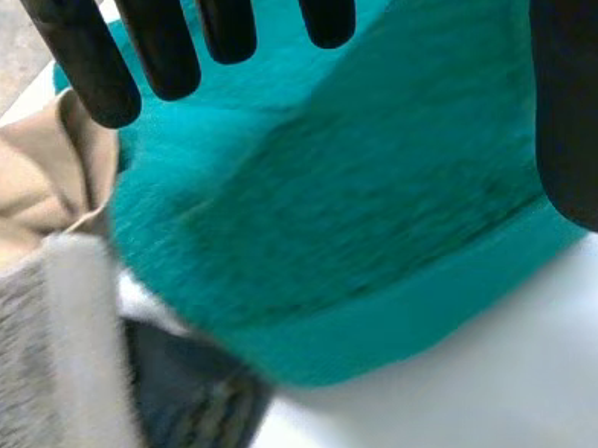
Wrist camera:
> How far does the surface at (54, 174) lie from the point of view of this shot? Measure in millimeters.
271 millimeters
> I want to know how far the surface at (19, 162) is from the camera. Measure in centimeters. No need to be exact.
27 centimeters
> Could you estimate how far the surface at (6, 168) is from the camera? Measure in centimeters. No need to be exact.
26 centimeters
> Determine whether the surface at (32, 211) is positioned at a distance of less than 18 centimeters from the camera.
Nope
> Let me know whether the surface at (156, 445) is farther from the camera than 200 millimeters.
Nope
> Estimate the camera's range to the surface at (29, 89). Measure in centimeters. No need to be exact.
62 centimeters
